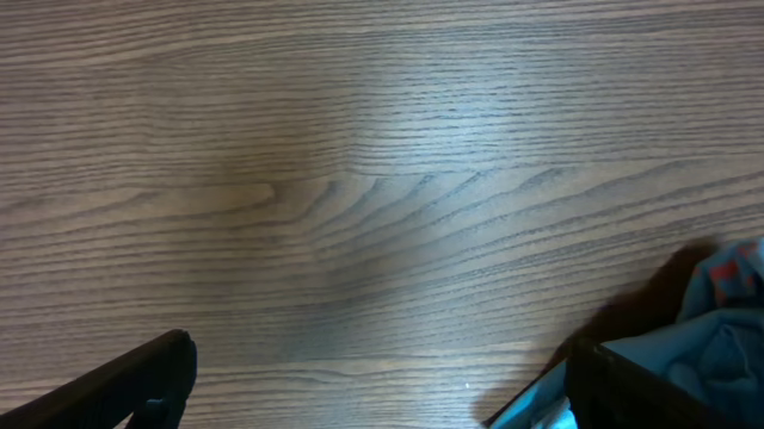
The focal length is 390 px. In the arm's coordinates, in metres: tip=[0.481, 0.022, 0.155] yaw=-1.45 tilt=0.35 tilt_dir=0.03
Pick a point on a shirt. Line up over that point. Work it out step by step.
Shirt: pixel (716, 328)
Where the gripper would land: (374, 239)
Offset right in the image ≈ 0.210 m
Offset up in the image ≈ -0.050 m
Image right, in the arm's axes = (cos(yaw), sin(yaw)) = (cos(-1.45), sin(-1.45)) = (0.121, -0.993)
Image up, in the arm's axes = (-sin(yaw), cos(yaw)) = (0.993, 0.121)
Move = offset right × image right + offset up × image up = 0.210 × (0.121, -0.993) + (-0.050) × (0.993, 0.121) = (-0.024, -0.215) m
Goal = tip + move = (0.481, 0.022) + (-0.024, -0.215) = (0.457, -0.193) m
Length of the move = √((-0.024)² + (-0.215)²) = 0.216 m
Lined up before the move (within 0.02 m)? 0.216 ≥ 0.02, so no
